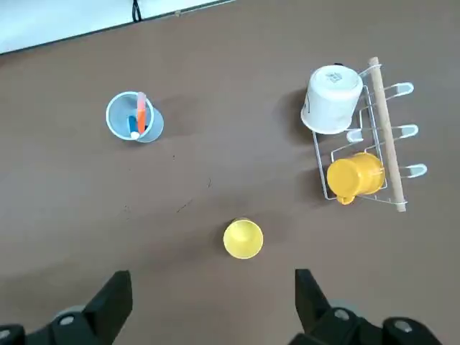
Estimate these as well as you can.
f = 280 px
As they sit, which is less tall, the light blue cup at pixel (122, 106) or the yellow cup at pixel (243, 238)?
the yellow cup
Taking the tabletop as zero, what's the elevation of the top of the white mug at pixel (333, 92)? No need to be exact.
16 centimetres
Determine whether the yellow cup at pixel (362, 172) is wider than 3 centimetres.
yes
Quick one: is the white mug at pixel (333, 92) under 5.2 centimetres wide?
no
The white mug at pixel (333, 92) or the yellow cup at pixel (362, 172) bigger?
the white mug
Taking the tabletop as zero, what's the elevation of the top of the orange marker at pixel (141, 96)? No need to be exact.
11 centimetres
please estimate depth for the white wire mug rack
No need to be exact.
60 centimetres
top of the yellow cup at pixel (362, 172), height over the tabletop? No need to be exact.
16 centimetres
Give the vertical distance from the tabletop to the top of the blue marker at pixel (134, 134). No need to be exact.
11 centimetres
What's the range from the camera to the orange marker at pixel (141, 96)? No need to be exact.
50 centimetres
